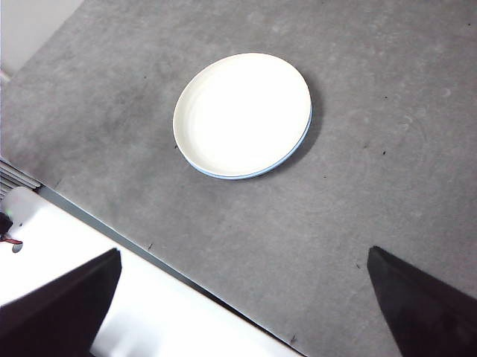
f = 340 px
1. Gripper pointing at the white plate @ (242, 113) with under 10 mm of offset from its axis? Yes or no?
no
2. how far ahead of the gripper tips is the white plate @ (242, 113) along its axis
about 0.403 m
